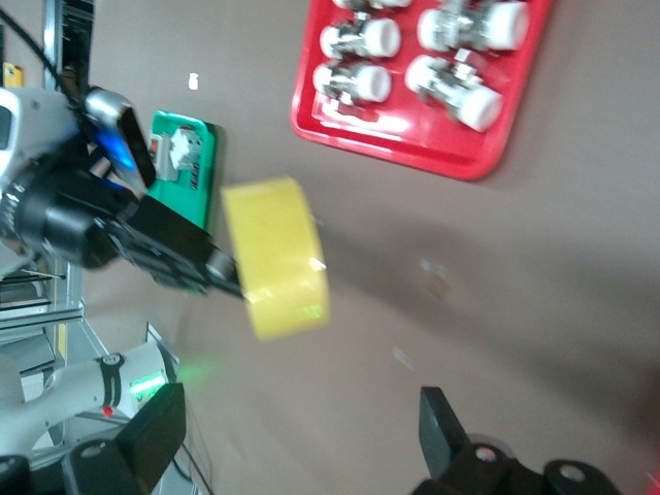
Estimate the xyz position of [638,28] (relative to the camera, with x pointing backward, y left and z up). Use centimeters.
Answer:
(-34.0, -26.2, 18.9)

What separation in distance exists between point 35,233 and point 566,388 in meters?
0.51

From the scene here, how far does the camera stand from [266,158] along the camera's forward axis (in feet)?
2.29

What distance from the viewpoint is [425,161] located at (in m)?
0.46

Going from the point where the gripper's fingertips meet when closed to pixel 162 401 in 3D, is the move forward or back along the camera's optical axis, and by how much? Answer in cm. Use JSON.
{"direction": "back", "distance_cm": 3.2}

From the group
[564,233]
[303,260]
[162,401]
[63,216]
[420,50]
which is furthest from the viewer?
[420,50]

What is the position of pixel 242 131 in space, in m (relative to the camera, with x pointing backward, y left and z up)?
(-0.742, 0.167, 0.219)

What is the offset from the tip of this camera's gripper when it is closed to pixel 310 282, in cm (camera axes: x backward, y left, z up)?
(-11.6, 0.4, 3.7)

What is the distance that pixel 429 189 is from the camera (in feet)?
1.60

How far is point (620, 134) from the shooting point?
353mm

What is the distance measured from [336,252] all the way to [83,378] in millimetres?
702

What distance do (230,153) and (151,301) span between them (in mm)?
536

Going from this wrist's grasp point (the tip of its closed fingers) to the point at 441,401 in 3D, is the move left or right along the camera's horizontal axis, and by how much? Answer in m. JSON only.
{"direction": "right", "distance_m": 0.048}

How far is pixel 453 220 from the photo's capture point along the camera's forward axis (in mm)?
468

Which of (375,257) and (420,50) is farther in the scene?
(375,257)

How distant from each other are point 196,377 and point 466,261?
72.3 centimetres

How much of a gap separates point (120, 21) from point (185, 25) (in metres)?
0.40

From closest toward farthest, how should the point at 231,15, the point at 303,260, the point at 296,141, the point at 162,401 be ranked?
1. the point at 162,401
2. the point at 303,260
3. the point at 296,141
4. the point at 231,15

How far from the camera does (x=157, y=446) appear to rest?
0.13 metres

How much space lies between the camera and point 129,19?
1062mm

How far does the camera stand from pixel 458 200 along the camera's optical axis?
46.2 cm

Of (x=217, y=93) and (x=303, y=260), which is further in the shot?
(x=217, y=93)

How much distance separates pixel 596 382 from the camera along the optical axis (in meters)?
0.38

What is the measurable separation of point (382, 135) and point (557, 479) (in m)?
0.48

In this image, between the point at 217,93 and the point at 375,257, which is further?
the point at 217,93

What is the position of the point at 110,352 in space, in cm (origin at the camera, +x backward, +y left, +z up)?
(-132.8, 74.4, -34.6)

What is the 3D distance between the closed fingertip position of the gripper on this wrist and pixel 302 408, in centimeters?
55.5
